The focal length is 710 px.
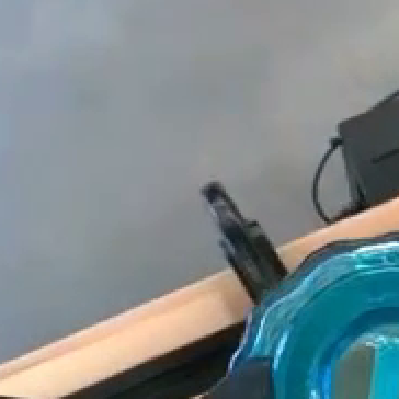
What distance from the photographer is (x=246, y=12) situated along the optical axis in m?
1.372

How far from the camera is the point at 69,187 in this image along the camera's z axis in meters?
1.340

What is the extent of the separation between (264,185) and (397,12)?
0.407 metres

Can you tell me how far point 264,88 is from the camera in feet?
4.283

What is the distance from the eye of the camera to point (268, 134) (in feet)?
4.168

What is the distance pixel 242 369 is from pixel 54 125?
1.331 meters

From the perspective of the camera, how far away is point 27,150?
1.389 m

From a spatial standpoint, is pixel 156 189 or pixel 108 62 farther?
pixel 108 62

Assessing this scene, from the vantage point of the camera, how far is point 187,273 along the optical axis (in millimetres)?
1218

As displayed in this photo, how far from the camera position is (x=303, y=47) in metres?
1.315

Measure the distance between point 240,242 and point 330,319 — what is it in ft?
0.526

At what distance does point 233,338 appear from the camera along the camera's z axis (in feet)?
0.853

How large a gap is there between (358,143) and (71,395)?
0.410 meters

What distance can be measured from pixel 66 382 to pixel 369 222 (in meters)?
0.131

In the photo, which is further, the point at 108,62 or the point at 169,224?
the point at 108,62

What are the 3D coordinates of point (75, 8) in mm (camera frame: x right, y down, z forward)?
(-227, -365, 1475)

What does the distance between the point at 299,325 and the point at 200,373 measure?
161 mm

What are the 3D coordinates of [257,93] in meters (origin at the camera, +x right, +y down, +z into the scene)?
(0.109, -0.190, 1.306)

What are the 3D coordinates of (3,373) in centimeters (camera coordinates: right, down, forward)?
(-7.7, 7.0, 29.8)

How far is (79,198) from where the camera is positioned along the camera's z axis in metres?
1.326
